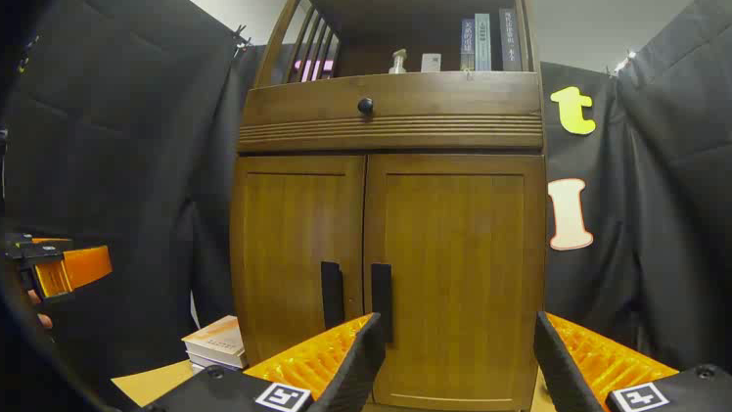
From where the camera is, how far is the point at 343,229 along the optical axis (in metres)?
0.50

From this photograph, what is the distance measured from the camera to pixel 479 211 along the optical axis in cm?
42.9

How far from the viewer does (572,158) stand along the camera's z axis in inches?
42.47

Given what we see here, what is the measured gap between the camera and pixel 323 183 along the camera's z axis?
514 mm

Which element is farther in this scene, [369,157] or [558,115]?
[558,115]

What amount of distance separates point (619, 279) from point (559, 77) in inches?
43.08

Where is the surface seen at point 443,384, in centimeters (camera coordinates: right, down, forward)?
(10.2, 33.8, 43.7)

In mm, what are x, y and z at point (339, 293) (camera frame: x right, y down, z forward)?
(-47, 151, 473)

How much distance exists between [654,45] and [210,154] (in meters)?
1.80

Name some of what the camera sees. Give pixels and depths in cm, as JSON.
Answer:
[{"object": "handles", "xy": [383, 296], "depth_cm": 45.1}]

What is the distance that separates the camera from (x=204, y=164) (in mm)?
1104

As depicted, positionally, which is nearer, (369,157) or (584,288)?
(369,157)

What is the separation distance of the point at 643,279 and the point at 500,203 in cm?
87.9

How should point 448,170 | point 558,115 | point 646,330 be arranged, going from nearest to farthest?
point 448,170 → point 646,330 → point 558,115

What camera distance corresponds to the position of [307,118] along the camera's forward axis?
21.06 inches

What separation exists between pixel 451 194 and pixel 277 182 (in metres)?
0.30

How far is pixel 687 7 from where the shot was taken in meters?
0.40

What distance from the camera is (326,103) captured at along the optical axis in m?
0.53
